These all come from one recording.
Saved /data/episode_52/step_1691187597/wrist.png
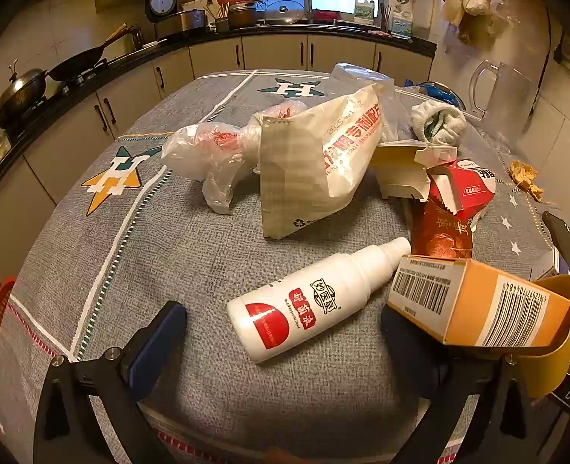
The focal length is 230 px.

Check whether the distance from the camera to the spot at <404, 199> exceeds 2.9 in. Yes.
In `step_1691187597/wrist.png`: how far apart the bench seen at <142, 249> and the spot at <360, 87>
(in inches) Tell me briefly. About 7.5 in.
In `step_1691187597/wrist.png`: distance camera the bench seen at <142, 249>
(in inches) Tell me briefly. Its depth is about 5.2 in.
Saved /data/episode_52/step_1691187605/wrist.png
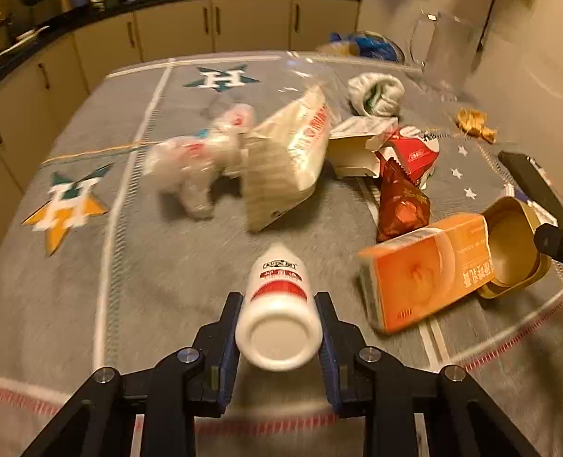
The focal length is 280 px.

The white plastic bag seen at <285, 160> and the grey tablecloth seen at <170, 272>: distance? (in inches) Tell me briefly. Somewhere around 4.0 in.
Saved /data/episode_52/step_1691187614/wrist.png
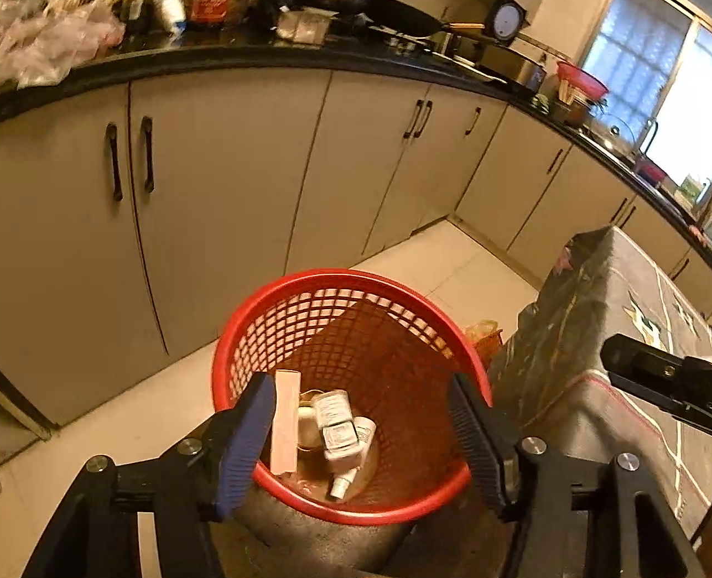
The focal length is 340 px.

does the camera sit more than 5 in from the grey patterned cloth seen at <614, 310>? Yes.
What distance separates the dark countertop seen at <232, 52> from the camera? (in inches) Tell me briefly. Approximately 15.6 in.
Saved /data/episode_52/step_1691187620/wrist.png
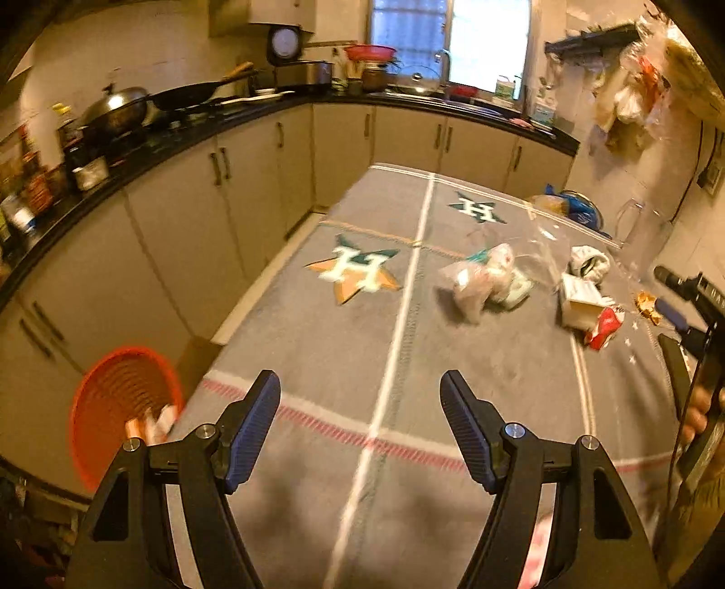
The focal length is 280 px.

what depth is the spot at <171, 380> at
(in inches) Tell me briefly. Roughly 10.0 in.
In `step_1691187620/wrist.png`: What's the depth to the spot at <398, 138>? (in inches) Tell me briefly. The camera is 49.9 in from the spot at <398, 138>.
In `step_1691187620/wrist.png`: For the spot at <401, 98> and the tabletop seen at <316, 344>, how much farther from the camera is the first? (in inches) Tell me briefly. 37.2 in, approximately.
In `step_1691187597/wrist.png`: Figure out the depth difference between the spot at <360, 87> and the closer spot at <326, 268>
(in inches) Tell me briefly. Roughly 1.7 in.
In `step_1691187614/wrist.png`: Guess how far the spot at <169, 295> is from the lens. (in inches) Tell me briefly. It's about 25.9 in away.
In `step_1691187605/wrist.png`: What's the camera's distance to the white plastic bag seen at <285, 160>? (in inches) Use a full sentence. The camera is 6.4 in from the white plastic bag seen at <285, 160>.
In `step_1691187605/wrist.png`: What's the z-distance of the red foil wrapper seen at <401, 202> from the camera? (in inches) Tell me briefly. Around 7.4 in.
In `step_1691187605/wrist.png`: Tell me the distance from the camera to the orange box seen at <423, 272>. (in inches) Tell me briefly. Approximately 5.8 in.
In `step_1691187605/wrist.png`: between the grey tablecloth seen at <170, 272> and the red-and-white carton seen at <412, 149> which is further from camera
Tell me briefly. Farther: the red-and-white carton
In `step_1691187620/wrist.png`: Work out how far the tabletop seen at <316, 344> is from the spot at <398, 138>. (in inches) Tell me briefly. The distance is about 54.2 in.
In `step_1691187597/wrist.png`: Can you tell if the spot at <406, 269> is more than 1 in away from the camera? Yes.
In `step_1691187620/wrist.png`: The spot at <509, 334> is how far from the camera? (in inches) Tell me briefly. 10.0 in, roughly.
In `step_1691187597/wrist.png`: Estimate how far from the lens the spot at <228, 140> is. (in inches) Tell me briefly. The spot at <228, 140> sits about 5.2 in away.
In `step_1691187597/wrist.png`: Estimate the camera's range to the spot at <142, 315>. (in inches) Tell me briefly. 4.2 in from the camera.
